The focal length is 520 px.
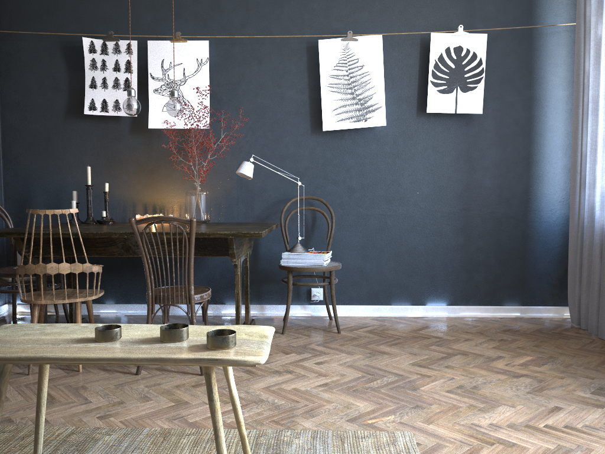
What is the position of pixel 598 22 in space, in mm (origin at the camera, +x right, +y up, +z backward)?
(1931, 1385, -3414)

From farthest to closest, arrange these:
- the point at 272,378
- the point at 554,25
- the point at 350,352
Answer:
the point at 554,25, the point at 350,352, the point at 272,378

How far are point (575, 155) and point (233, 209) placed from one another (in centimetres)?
251

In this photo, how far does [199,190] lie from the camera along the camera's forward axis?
373cm

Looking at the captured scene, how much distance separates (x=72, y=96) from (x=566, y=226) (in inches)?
153

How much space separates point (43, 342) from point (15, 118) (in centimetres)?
338

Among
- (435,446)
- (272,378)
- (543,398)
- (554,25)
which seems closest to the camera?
(435,446)

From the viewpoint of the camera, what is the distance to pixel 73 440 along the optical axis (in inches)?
76.8

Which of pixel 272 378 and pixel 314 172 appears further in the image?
pixel 314 172

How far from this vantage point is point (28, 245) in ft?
10.00

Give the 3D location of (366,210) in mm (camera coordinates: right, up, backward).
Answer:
(489, 188, -3993)

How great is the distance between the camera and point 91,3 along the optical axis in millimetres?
3962

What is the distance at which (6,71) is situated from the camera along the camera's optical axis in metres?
4.02

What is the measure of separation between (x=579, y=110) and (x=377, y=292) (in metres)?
1.93

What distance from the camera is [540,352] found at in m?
3.07

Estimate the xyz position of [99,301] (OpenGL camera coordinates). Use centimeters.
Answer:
(-160, -52, -412)

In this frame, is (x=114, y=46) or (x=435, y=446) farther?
(x=114, y=46)

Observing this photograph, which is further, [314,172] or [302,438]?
[314,172]

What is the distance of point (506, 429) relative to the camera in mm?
2043

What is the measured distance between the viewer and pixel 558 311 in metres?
3.97

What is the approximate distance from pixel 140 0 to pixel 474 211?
298cm

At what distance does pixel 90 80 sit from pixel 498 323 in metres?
3.50

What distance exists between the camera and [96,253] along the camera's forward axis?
121 inches
